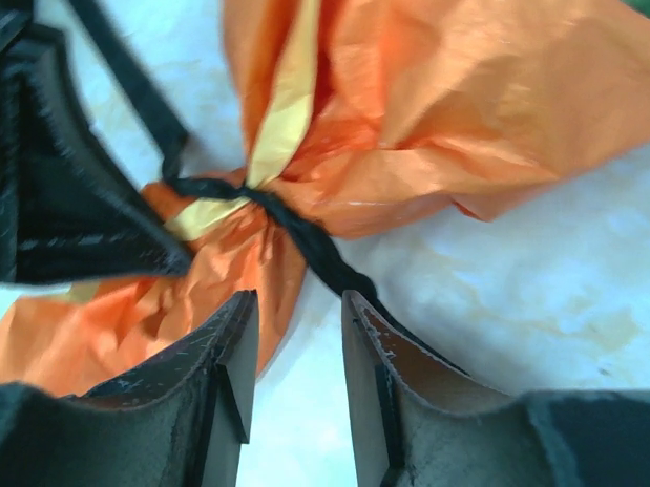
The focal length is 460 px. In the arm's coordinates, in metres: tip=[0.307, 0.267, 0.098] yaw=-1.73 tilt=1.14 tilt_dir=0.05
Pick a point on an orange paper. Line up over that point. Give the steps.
Orange paper: pixel (458, 92)
Spot straight below the gripper: (367, 314)
Gap right in the image ≈ 0.054 m
Gap up in the image ≈ 0.065 m
Image right, in the arm's axes = (cos(yaw), sin(yaw)) = (cos(-1.73), sin(-1.73)) = (-0.159, -0.987)
Image up, in the arm's axes = (-sin(yaw), cos(yaw)) = (0.987, -0.159)
Move = gap right × image right + gap up × image up = 0.054 × (-0.159, -0.987) + 0.065 × (0.987, -0.159) = (0.056, -0.064) m
Target = tip + move = (0.307, 0.267) + (0.056, -0.064) = (0.363, 0.203) m
Length of the move = √(0.056² + (-0.064)²) = 0.085 m
Lined up already (within 0.02 m)? 0.085 ≥ 0.02, so no
